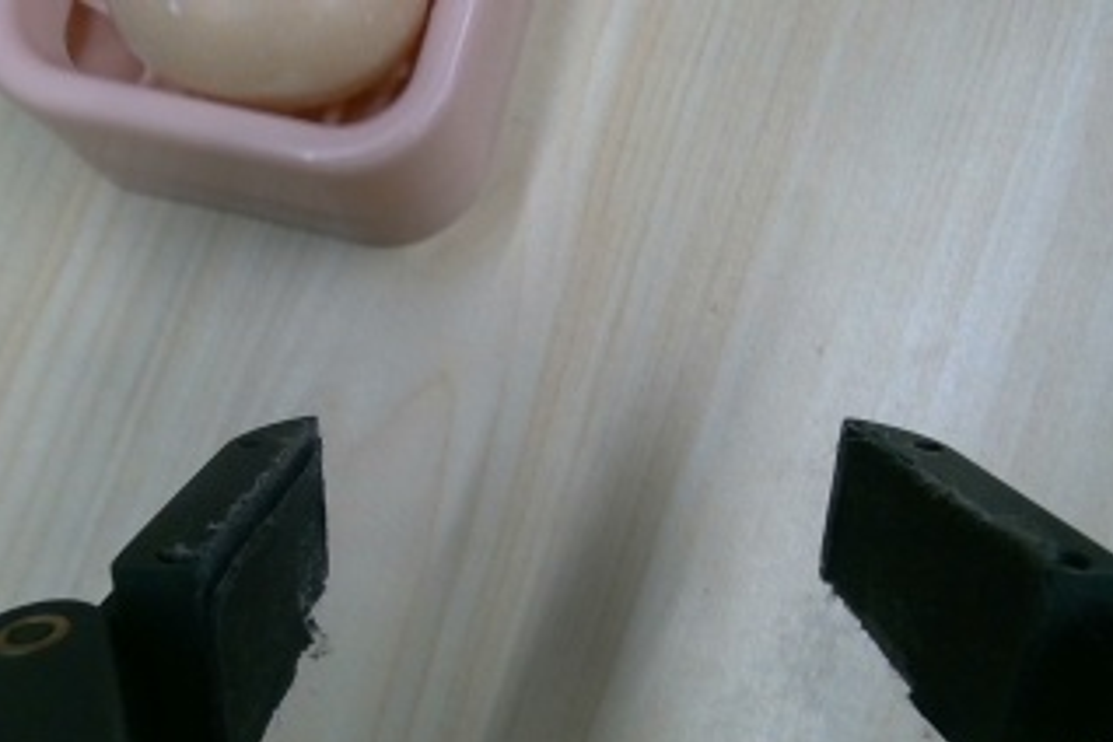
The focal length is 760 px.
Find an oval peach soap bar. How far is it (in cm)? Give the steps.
Position in the image: (281, 54)
Edges: (138, 54), (404, 54)
Apparent size = 404 - 138 = 266 px
Real size ≈ 4.2 cm
Distance from the camera = focal length · real size / apparent size = 760 · 4.2 / 266 = 12.0 cm
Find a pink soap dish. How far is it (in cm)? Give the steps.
Position in the image: (365, 169)
Edges: (43, 122), (498, 122)
Apparent size = 498 - 43 = 455 px
Real size ≈ 7.7 cm
Distance from the camera = focal length · real size / apparent size = 760 · 7.7 / 455 = 12.9 cm
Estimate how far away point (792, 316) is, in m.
0.14
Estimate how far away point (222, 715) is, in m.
0.07
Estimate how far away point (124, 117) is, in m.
0.12
